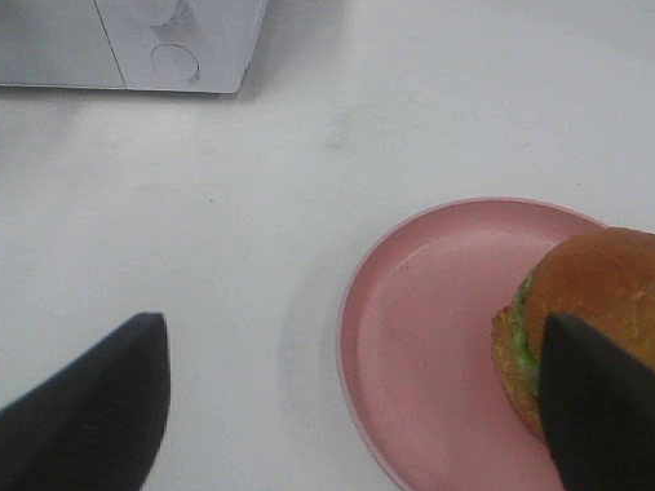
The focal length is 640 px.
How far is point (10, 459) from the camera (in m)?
0.07
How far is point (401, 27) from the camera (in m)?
0.61
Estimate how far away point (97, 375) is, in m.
0.09
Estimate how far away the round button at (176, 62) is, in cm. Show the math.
Real size ~ 3.5 cm
Opposite edges: (153, 62), (197, 62)
Apparent size = 197 - 153 = 44 px
Distance = focal length * real size / apparent size = 640 * 3.5 / 44 = 50.9 cm
